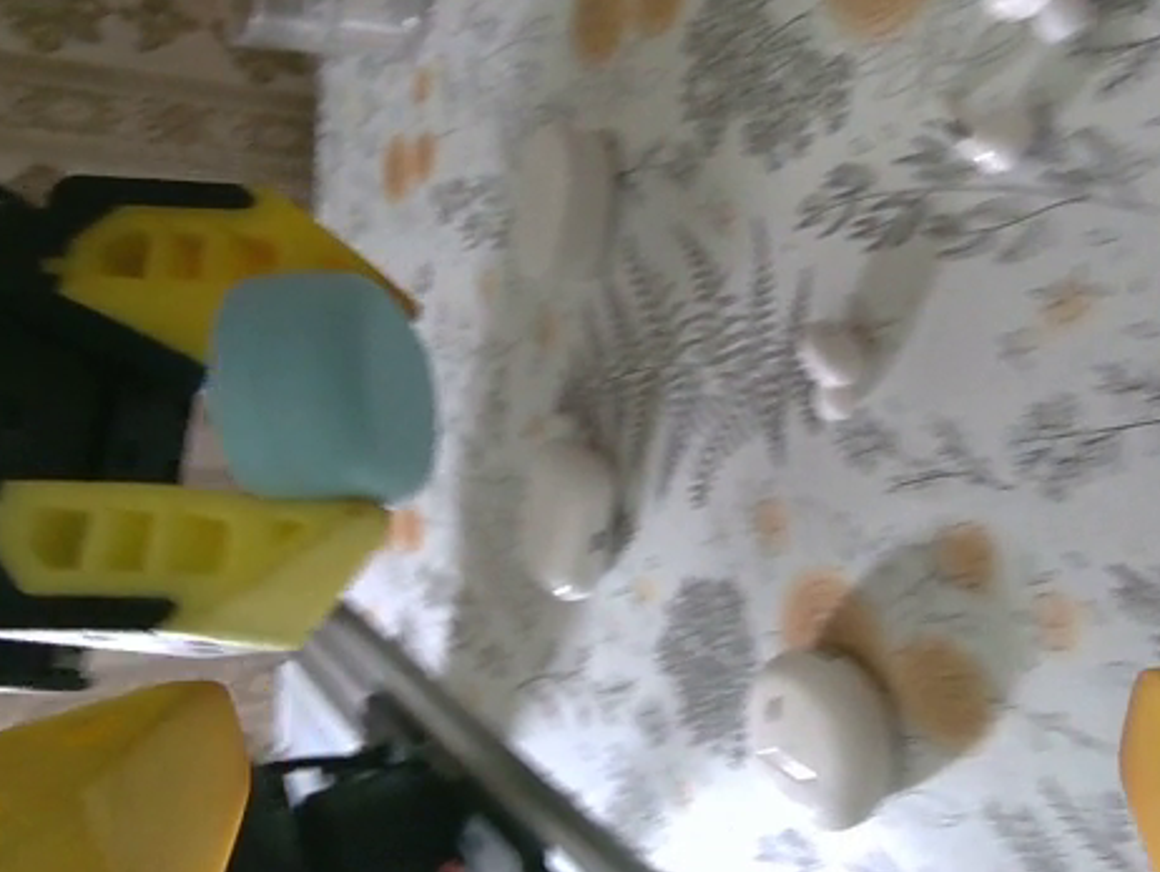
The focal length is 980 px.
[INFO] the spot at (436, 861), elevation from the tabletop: 0.019 m
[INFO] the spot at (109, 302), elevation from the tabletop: 0.185 m
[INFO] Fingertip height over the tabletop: 0.154 m
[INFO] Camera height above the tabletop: 0.211 m
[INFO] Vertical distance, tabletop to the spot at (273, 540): 0.164 m
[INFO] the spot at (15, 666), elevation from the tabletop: 0.200 m
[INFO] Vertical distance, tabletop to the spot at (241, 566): 0.169 m
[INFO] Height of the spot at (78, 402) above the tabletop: 0.188 m
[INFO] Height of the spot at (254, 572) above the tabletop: 0.168 m
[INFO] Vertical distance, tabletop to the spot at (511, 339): 0.000 m
